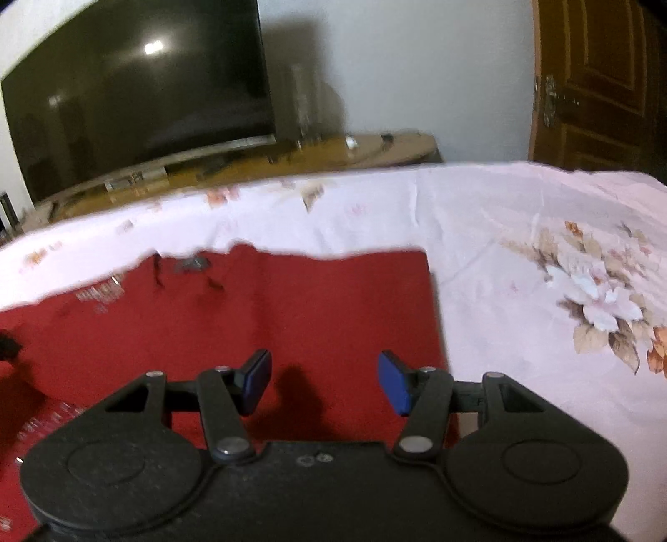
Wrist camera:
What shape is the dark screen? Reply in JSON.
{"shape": "rectangular"}

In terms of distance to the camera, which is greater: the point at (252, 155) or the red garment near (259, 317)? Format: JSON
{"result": "point at (252, 155)"}

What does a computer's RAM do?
RAM temporarily holds the data and programs that the computer is currently using.

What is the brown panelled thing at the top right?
It is a door with a metal handle.

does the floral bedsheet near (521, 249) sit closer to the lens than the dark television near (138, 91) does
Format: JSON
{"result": true}

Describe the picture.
A black gripper with blue-tipped fingers faces a red piece of clothing on a bed with a floral sheet, with a television and a wooden door in the background.

